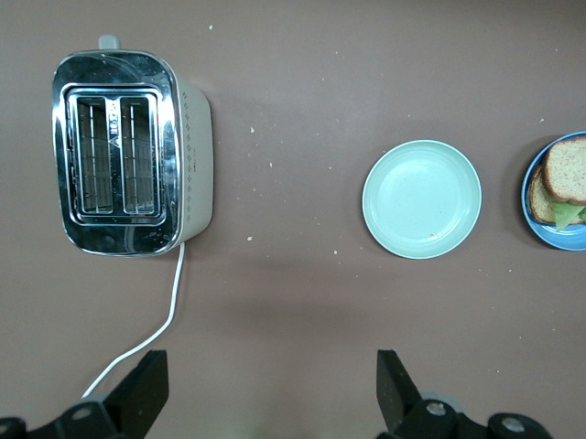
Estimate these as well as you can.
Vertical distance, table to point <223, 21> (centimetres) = 0.0
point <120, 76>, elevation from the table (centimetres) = 18.4
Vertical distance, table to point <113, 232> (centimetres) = 18.4
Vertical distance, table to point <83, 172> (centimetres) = 18.1
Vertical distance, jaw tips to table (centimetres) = 45.5
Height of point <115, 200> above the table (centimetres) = 18.1
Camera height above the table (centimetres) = 60.9
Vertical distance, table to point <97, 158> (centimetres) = 16.9
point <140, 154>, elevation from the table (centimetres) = 14.8
